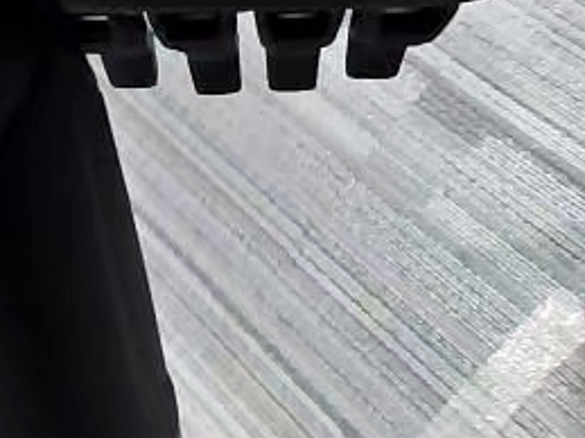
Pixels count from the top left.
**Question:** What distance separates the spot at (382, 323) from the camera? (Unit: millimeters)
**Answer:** 590

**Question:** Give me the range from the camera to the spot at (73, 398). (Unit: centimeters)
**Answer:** 7.0

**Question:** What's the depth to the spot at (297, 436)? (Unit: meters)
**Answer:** 0.604

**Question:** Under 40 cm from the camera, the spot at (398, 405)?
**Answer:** Nope

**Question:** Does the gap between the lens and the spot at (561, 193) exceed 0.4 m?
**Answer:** Yep

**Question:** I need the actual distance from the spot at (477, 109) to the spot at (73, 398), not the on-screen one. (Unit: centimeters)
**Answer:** 55.3

